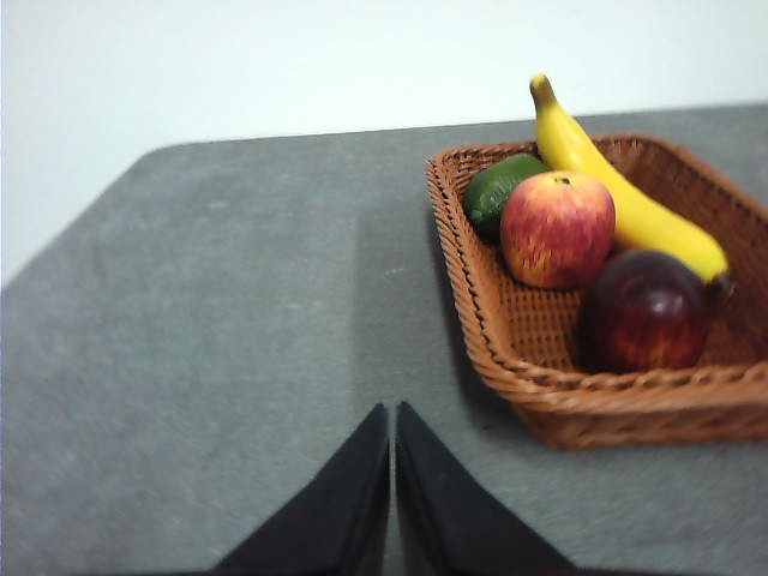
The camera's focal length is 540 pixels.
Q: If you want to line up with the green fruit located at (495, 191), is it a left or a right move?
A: Right
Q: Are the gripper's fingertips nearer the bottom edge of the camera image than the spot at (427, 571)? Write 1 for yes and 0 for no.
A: 0
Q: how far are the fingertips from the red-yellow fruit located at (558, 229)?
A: About 22.5 cm
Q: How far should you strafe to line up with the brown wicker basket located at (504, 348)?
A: Right: 4.6 cm
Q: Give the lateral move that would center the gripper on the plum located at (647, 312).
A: Right: 11.4 cm
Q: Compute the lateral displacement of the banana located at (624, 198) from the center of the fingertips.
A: Right: 15.4 cm
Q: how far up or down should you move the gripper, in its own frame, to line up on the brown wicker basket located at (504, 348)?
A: Down: 3.4 cm
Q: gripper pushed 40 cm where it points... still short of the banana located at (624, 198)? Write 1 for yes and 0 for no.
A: 0
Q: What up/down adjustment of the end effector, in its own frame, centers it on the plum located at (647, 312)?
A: Down: 2.6 cm
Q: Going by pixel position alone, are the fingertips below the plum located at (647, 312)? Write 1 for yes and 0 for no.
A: 1
